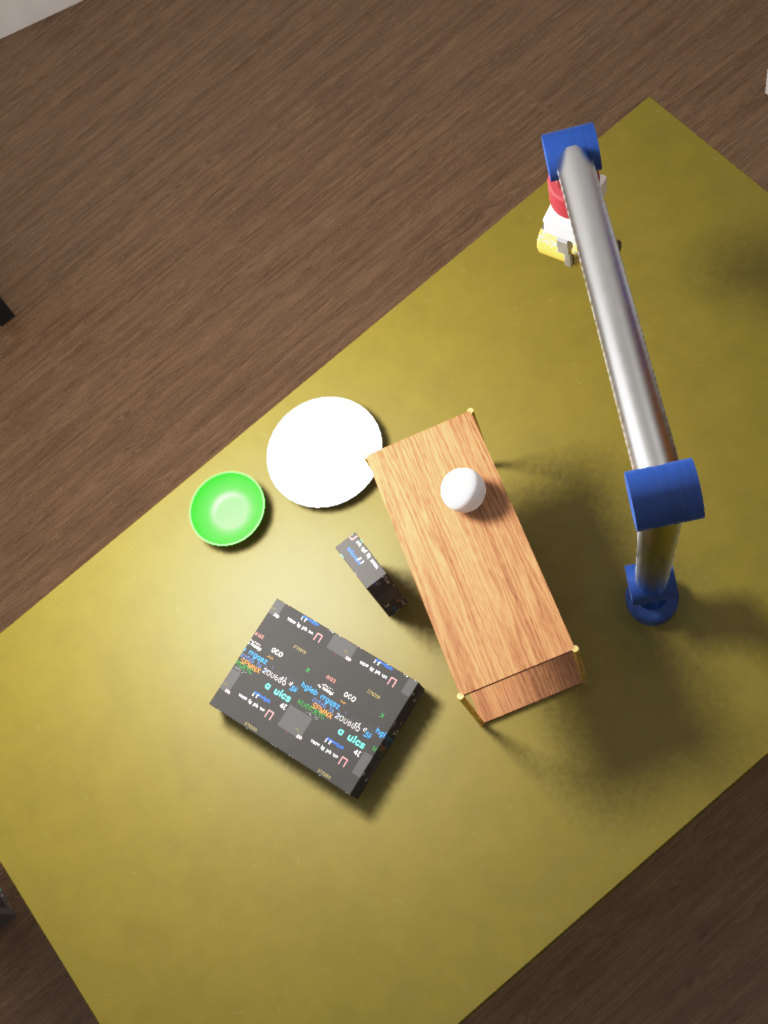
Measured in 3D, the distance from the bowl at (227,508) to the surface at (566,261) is 0.74m.
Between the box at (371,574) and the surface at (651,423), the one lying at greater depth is the box at (371,574).
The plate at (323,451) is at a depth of 2.22m.
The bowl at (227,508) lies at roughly 2.22m from the camera.
